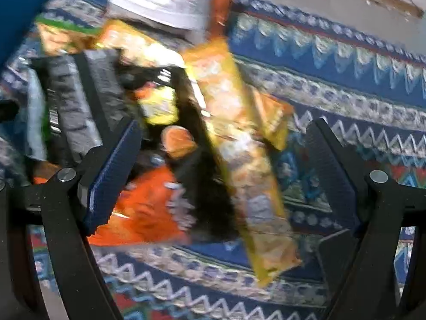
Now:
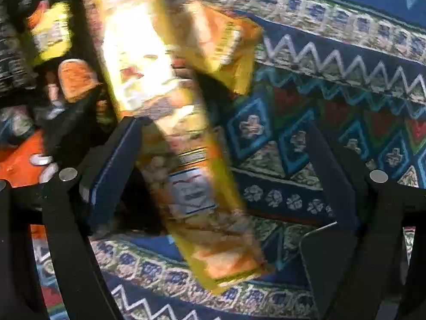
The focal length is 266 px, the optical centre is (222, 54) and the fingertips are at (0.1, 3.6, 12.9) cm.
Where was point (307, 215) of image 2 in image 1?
[320, 228]
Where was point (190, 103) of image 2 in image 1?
[262, 156]
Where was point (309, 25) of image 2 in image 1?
[323, 104]
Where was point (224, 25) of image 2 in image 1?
[273, 106]
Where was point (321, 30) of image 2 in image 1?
[330, 107]
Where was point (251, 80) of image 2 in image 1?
[285, 141]
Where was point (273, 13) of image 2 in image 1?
[300, 96]
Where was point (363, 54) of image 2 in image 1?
[357, 123]
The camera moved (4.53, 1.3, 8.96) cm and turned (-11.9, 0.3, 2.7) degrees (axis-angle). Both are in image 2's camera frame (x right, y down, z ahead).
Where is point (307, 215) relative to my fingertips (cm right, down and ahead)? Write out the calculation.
In image 1: (320, 228)
Lens distortion: too large to triangulate
Depth ≈ 14.3 cm
Right of the camera ≈ 5.5 cm
Down from the camera ≈ 10.4 cm
Offset = (right, down, depth) − fingertips = (5.5, 10.4, 14.3) − (0.1, 3.6, 12.9) = (5.4, 6.8, 1.4) cm
Between the fingers? no
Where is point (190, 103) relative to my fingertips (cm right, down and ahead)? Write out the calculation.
In image 1: (262, 156)
Lens distortion: small
Corrected for the turn = (262, 156) rotated by (11.9, -0.3, -2.7) degrees = (262, 95)
Parallax in x = 262 − 190 = 72 px
Pixels from centre = 262 − 222 = 40 px
Depth = (focal length × move right − pixels from centre × move ahead) / parallax = (266 × 4.53 − 40 × 8.96) / 72 = (1204.98 − 358.4) / 72 = 846.58 / 72 = 11.8 cm
Right of the camera = (x − centre x) × depth / focal length = (190 − 222) × 11.8 / 266 = -1.4 cm
Down from the camera = (y − centre y) × depth / focal length = (103 − 54) × 11.8 / 266 = 2.2 cm
Offset = (right, down, depth) − fingertips = (-1.4, 2.2, 11.8) − (0.1, 3.6, 12.9) = (-1.5, -1.4, -1.1) cm
Between the fingers? maybe
